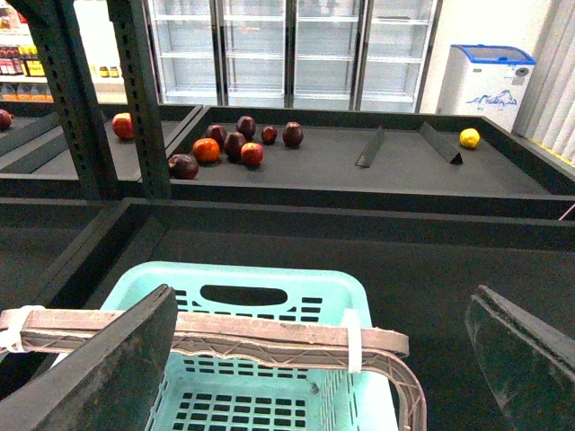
<question>Poking the apple near (x=252, y=152) so it drifts toward the metal post near (x=132, y=49): right or left side, as the camera sees it?
A) right B) left</question>
<answer>A</answer>
<question>Which would a lidar pulse from the camera bounce back from later: the metal post near (x=132, y=49) or the apple near (x=252, y=152)?
A) the apple B) the metal post</question>
<answer>A</answer>
<question>Starting at the metal post near (x=132, y=49) in the picture, which horizontal direction leads toward the apple near (x=252, y=152), right or left?
A) left B) right</question>
<answer>B</answer>
